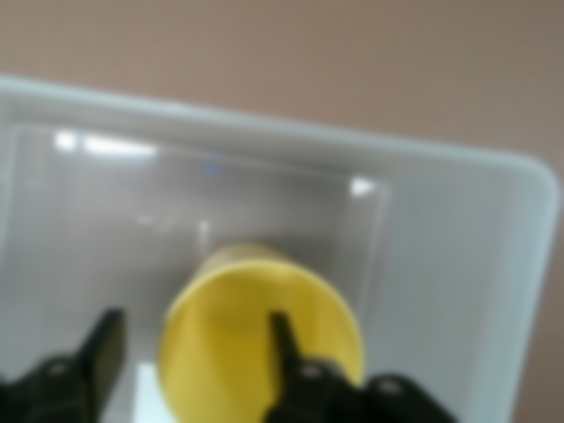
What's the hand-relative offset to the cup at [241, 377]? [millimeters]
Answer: 20mm right; 32mm down; 34mm forward
